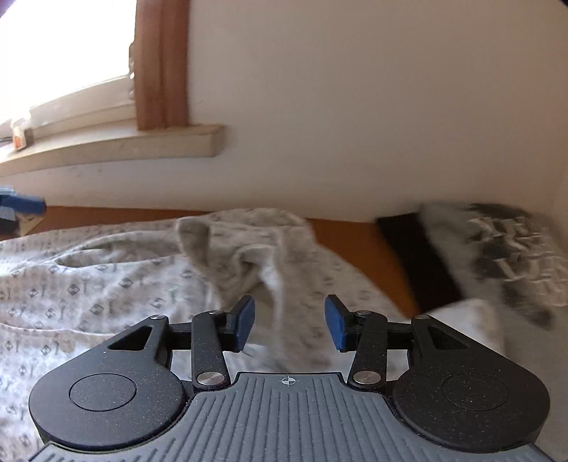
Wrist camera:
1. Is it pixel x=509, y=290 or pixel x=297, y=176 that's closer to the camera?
Pixel x=509, y=290
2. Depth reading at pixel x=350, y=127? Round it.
~11 inches
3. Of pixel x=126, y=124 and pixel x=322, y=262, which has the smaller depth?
Pixel x=322, y=262
